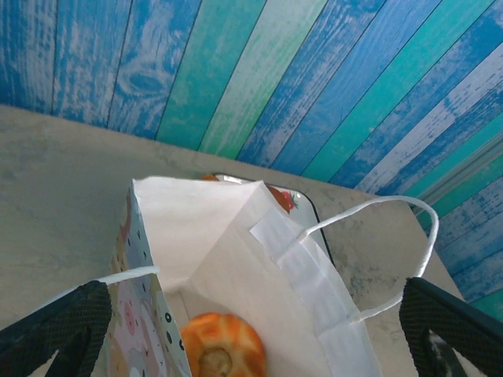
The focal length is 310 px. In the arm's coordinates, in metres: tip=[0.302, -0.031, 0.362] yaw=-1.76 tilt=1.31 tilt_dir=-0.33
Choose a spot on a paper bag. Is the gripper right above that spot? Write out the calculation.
Paper bag: at (196, 236)
Going straight down, the gripper lands: below the picture
Error right in the picture ≈ 0.019 m
Error up in the picture ≈ 0.148 m
Picture right, in the arm's axes = (cos(yaw), sin(yaw)) = (cos(-1.76), sin(-1.76)) = (-0.188, -0.982)
Picture up, in the arm's axes = (-sin(yaw), cos(yaw)) = (0.982, -0.188)
Move = error right × picture right + error up × picture up = 0.019 × (-0.188, -0.982) + 0.148 × (0.982, -0.188) = (0.142, -0.046) m
New position = tip + move = (0.302, -0.031) + (0.142, -0.046) = (0.444, -0.077) m
Length of the move = √(0.142² + (-0.046)²) = 0.149 m
Lined up (within 0.02 m)? 0.149 ≥ 0.02, so no
